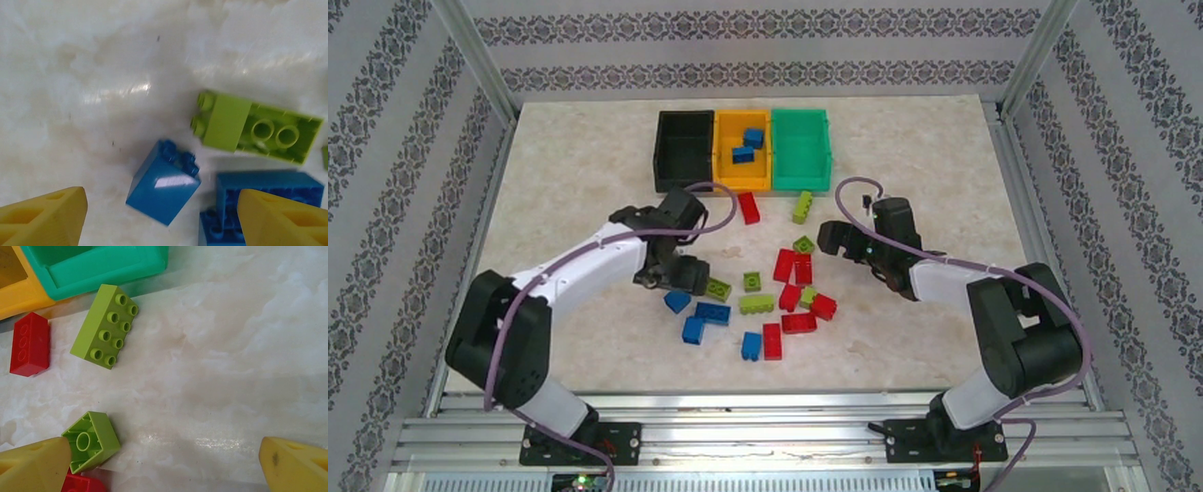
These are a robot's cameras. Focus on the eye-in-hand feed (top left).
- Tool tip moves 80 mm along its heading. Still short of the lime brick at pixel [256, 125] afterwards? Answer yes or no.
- no
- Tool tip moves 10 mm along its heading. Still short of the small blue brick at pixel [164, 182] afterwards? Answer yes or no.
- yes
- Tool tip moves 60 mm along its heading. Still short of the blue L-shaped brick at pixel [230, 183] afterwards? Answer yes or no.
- no
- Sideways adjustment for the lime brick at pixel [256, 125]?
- right by 5.9 cm
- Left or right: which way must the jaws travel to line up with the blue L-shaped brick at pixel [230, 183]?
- right
